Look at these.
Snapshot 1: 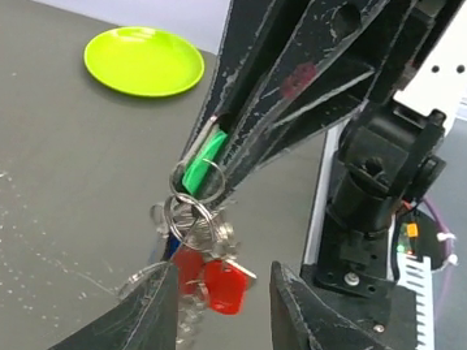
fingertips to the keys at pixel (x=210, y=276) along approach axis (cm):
1.2
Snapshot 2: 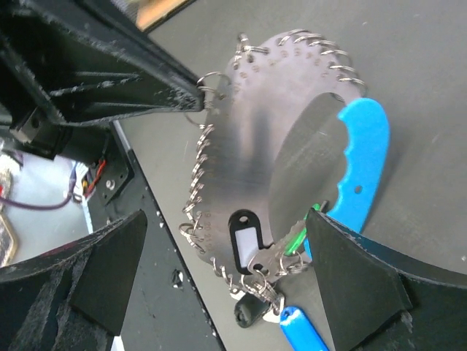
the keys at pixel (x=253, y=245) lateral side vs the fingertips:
right
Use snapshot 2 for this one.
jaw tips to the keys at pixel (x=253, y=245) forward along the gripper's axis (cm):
0.9
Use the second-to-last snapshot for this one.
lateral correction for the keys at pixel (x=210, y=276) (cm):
left 0.4
